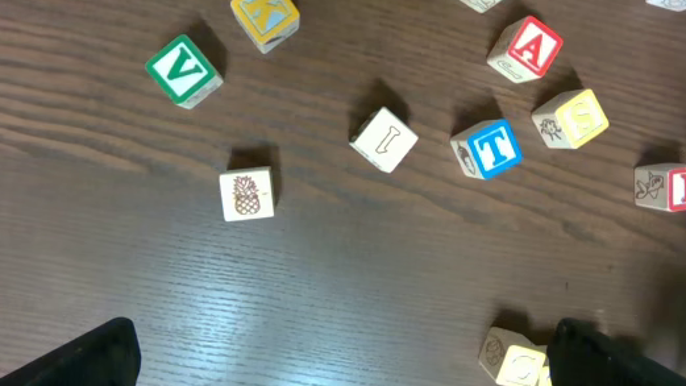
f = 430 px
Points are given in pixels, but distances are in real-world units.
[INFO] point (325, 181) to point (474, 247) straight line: 12.1 cm
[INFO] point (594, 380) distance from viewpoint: 7.7 cm
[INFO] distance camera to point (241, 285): 29.9 cm
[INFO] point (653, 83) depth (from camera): 31.8 cm
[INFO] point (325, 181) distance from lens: 29.7 cm
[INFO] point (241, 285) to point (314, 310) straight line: 5.4 cm
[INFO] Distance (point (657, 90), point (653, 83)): 0.6 cm
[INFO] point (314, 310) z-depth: 30.7 cm
